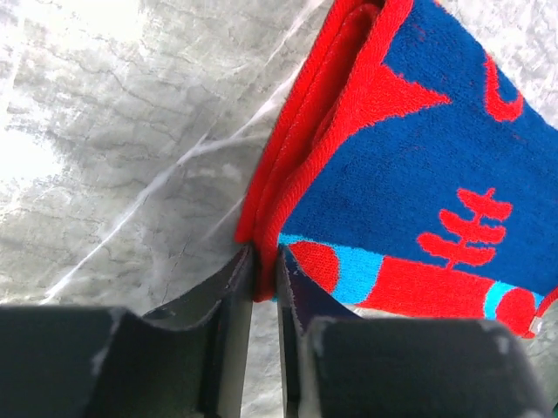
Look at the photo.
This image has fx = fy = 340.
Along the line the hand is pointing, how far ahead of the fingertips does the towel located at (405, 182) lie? 1.4 inches
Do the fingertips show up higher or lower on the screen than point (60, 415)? higher
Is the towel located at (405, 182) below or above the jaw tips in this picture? above
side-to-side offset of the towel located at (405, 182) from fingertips 2.6 inches right
